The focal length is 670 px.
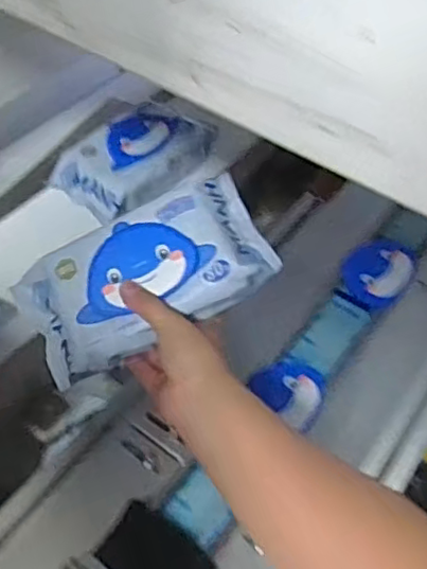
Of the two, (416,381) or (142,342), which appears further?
(416,381)

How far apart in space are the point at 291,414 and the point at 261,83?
459mm

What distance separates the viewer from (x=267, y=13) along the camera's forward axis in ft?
0.601

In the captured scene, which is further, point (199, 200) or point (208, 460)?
point (199, 200)

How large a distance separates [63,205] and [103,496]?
0.368 m

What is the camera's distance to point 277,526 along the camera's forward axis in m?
0.448

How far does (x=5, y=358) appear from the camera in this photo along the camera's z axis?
27.57 inches

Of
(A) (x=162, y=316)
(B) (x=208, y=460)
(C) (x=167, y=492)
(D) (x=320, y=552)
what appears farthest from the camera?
(C) (x=167, y=492)

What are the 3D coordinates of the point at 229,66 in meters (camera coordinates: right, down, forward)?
(0.005, -0.070, 0.207)

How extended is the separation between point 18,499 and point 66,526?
0.048 m

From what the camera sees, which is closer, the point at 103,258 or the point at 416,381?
the point at 103,258

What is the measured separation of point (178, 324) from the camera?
52.3 cm

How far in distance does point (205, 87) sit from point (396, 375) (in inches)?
18.60

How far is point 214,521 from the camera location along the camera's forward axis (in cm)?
56.6

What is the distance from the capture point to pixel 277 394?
634 millimetres

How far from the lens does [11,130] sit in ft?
3.981

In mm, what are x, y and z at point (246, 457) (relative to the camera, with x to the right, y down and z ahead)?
(22, 114, 463)

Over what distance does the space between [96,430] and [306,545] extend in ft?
0.808

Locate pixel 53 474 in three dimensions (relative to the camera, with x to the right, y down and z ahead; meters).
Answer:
(-0.134, 0.158, 0.595)

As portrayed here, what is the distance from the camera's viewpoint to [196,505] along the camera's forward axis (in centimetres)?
57.5

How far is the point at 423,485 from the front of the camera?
620 millimetres

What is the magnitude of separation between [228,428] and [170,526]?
5.55 inches

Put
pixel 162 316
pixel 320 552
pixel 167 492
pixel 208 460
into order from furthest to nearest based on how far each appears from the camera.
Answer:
pixel 167 492, pixel 162 316, pixel 208 460, pixel 320 552
